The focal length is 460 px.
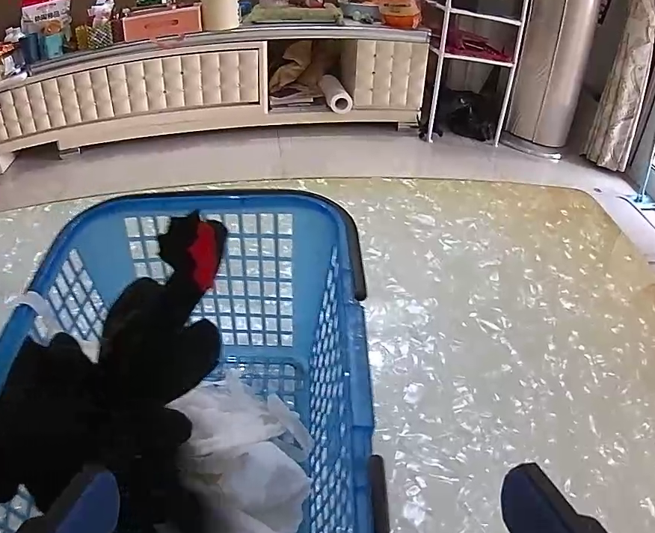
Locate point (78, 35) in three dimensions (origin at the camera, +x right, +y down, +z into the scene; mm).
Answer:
(-836, -839, 1284)

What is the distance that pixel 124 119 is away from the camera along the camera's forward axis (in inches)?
59.74

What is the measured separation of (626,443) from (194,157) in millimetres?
1509

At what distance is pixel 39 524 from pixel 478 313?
0.362 meters

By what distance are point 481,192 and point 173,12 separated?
4.174 feet

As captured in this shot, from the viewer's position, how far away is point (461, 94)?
1.803 m

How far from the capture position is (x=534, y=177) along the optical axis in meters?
1.633

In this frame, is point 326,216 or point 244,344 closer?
point 326,216

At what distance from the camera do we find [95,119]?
4.873 ft

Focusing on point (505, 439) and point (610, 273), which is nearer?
point (505, 439)

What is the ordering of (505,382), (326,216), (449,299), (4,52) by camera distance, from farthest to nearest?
(4,52) > (449,299) > (505,382) > (326,216)

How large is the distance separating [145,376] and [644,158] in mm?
2203

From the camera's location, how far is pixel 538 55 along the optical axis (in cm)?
158.4

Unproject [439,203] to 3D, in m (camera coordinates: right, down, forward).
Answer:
(0.129, -0.076, 0.522)

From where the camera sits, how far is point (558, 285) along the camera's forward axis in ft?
1.368

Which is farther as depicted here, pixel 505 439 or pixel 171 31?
pixel 171 31

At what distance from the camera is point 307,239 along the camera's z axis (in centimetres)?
27.1

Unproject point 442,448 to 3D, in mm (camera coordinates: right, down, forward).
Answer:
(75, 115, 273)

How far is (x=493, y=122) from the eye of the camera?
1.797m

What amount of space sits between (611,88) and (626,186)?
44.7 cm

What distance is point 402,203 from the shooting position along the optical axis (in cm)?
51.7

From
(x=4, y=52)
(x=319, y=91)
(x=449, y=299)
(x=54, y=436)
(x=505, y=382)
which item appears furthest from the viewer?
(x=319, y=91)

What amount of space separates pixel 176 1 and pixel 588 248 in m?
1.635
